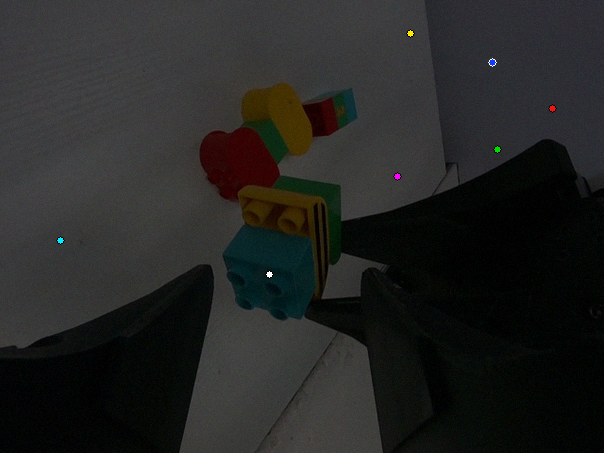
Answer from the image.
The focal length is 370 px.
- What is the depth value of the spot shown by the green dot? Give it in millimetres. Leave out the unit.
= 676
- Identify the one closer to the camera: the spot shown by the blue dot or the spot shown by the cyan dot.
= spot shown by the cyan dot
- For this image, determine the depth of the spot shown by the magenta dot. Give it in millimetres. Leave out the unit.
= 537
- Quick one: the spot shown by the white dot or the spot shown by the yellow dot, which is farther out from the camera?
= spot shown by the yellow dot
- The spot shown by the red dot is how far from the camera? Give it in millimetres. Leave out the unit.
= 591
